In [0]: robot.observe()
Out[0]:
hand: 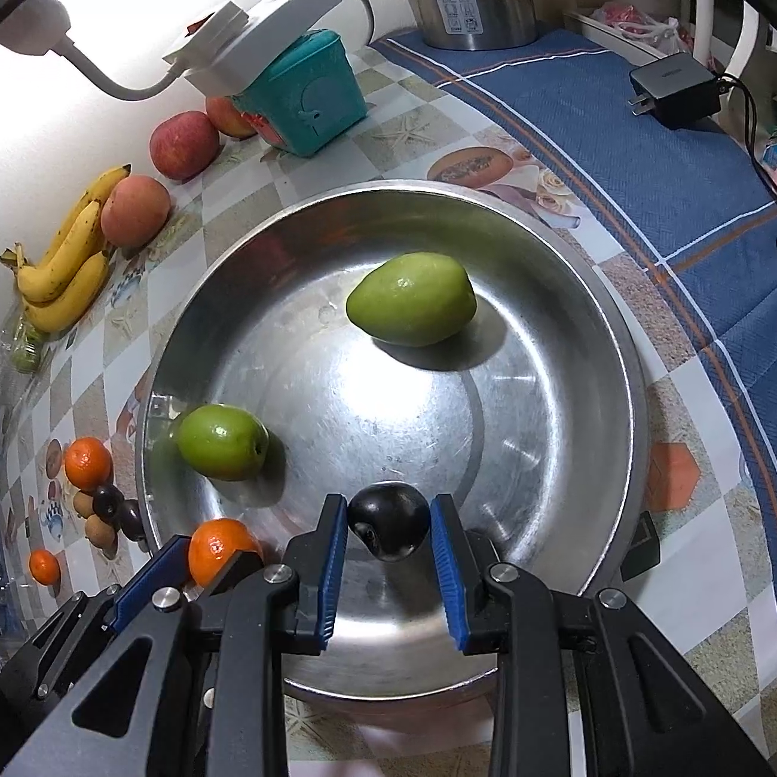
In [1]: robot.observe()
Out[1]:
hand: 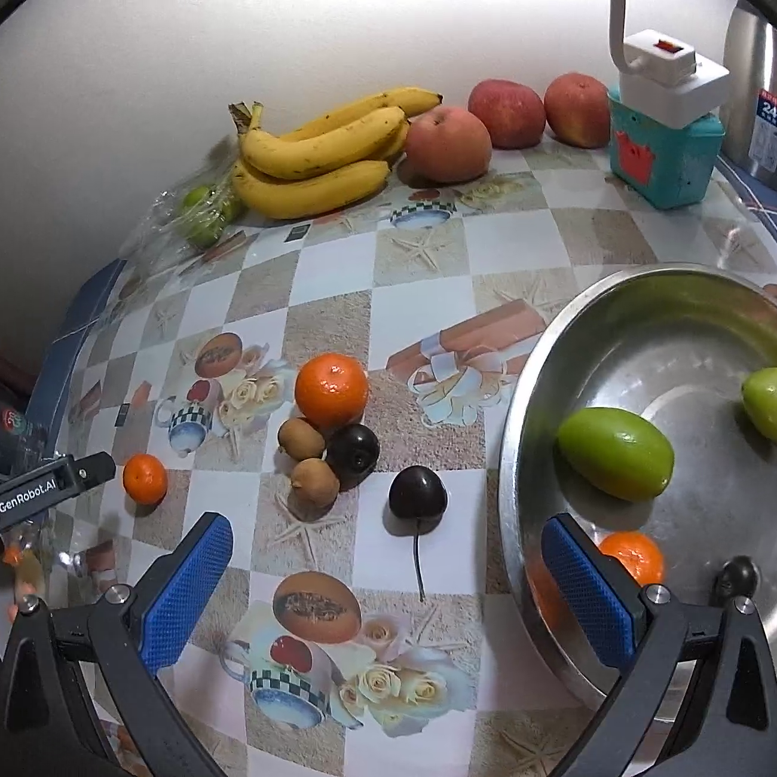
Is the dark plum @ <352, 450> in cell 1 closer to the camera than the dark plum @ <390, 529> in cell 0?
No.
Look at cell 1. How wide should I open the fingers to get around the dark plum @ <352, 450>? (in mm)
28
